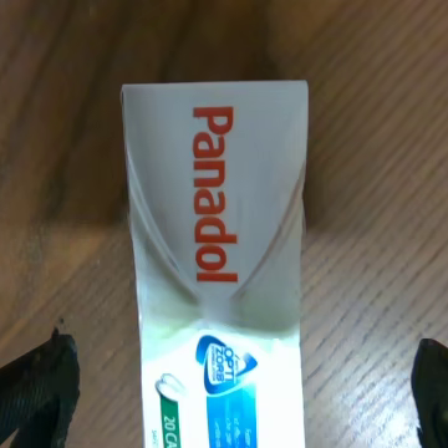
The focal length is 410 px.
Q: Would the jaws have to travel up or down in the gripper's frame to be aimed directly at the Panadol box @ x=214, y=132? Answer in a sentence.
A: In the end effector's frame, the vertical direction toward the Panadol box @ x=214, y=132 is up.
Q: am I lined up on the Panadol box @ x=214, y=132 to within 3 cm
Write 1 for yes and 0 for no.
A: 0
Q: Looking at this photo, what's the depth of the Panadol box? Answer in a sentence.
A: The camera is separated from the Panadol box by 10.6 cm.
